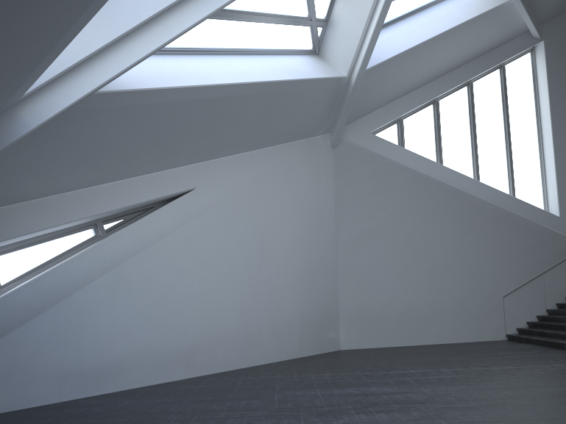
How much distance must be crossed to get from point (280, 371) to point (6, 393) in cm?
530

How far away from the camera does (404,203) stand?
18733 mm

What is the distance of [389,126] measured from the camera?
19568mm

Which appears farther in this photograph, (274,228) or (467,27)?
(467,27)

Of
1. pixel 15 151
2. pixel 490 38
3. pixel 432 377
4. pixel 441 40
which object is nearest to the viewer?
pixel 15 151

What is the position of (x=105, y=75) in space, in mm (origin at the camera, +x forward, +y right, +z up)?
(8976, -2406, 1861)

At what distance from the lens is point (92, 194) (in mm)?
11050

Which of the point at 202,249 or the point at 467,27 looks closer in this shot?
the point at 202,249

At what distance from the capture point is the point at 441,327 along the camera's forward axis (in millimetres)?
18524

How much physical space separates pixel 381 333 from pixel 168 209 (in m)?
8.20

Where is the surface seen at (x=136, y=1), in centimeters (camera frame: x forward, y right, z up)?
(906, -201, 290)

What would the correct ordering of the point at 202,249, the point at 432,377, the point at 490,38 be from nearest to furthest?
the point at 432,377 < the point at 202,249 < the point at 490,38

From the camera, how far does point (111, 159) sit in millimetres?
11010

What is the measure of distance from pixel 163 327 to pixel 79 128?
3.93 m

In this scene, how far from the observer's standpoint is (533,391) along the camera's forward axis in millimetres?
8928

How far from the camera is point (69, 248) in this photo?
36.4 ft

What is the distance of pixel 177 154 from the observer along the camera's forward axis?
41.3 feet

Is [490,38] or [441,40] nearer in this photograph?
[441,40]

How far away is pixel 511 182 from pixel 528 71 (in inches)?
157

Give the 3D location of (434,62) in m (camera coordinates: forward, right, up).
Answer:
(18.75, 4.41, 4.37)

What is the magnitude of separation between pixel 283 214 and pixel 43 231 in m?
6.55

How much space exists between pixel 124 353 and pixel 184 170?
3.85 meters

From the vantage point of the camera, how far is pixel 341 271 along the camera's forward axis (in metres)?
17.9
